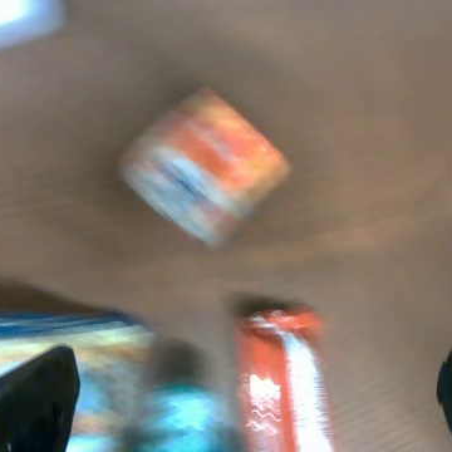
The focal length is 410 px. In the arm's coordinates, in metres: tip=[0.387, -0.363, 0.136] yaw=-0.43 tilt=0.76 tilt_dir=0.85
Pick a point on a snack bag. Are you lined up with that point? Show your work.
Snack bag: pixel (201, 167)
Going straight down, the gripper lands at: (187, 351)
Offset right in the image ≈ -0.002 m
Offset up in the image ≈ 0.093 m
Image right, in the arm's axes = (cos(yaw), sin(yaw)) = (cos(-0.43), sin(-0.43)) = (0.909, -0.417)
Image up, in the arm's axes = (-sin(yaw), cos(yaw)) = (0.417, 0.909)
Move = offset right × image right + offset up × image up = -0.002 × (0.909, -0.417) + 0.093 × (0.417, 0.909) = (0.037, 0.085) m
Target = tip + move = (0.387, -0.363) + (0.037, 0.085) = (0.424, -0.278) m
Distance to move = √(0.037² + 0.085²) = 0.093 m
Lined up (within 0.02 m)? 0.093 ≥ 0.02, so no
